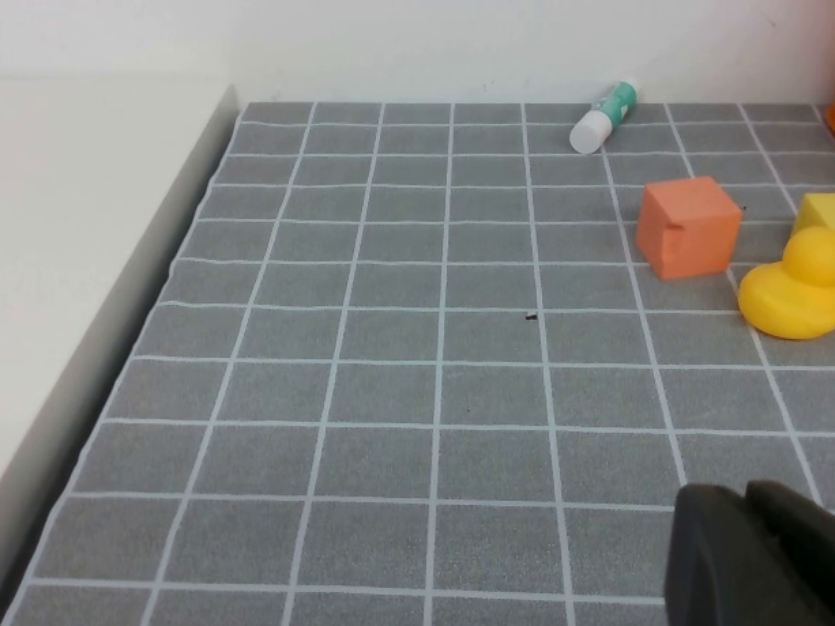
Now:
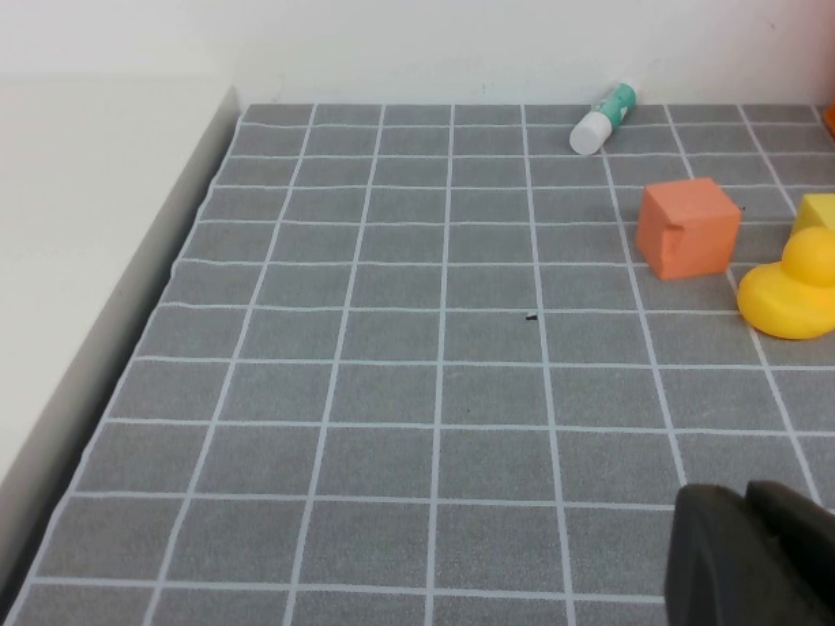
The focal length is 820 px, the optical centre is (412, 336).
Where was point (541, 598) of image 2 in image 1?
[540, 599]
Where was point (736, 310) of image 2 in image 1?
[737, 310]
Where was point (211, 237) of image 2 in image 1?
[210, 236]
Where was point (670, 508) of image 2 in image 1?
[670, 509]
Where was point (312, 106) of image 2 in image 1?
[312, 105]
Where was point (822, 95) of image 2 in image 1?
[822, 95]
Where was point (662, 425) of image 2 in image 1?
[662, 425]
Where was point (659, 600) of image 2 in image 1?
[660, 602]
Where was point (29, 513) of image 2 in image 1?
[26, 514]
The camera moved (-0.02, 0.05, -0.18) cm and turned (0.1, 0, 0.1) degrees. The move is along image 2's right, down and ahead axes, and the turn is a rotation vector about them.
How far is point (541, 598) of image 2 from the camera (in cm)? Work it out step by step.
Match in image 1: (540, 599)
Lens distortion: small
With the camera's turn undone = (540, 599) rotated by (-0.1, 0, -0.1) degrees = (541, 600)
Parallax in y = 600 − 598 = 2 px, too small to triangulate
Depth by eye ≈ 30.8 cm
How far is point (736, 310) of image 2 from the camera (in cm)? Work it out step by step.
Match in image 1: (737, 310)
Lens distortion: small
With the camera's turn undone = (737, 310) rotated by (-0.1, 0, -0.1) degrees = (737, 311)
Parallax in x = 737 − 736 = 1 px, too small to triangulate
Depth by eye ≈ 43.3 cm
